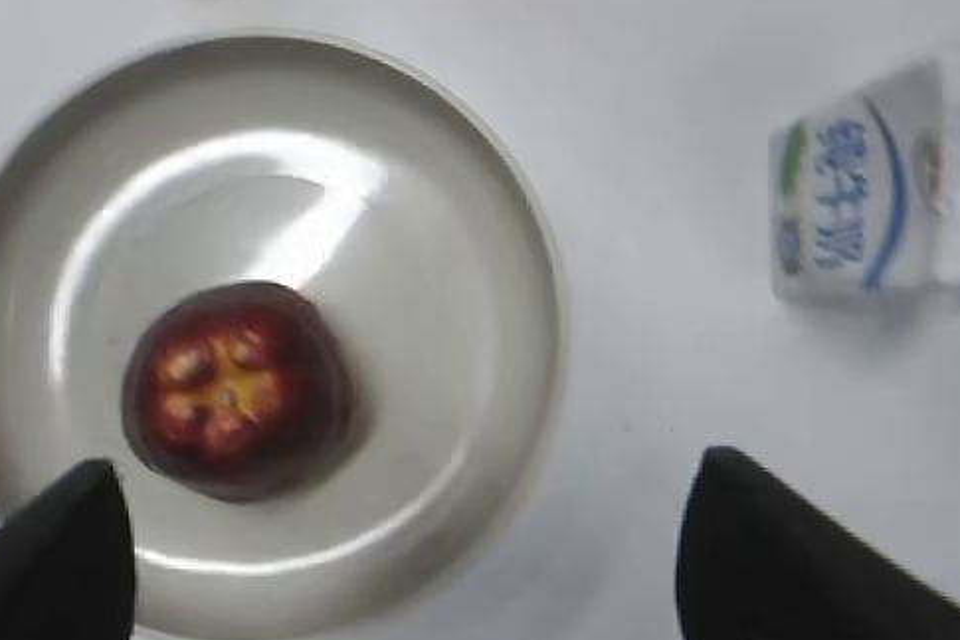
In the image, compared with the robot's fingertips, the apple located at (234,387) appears higher.
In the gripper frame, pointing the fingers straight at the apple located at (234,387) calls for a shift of 4.9 cm left and 5.6 cm down.
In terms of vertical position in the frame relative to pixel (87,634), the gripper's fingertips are further up.
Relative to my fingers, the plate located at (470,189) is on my right.
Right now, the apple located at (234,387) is 16.7 cm from the gripper tips.
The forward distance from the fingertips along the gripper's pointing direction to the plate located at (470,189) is 21.7 cm.
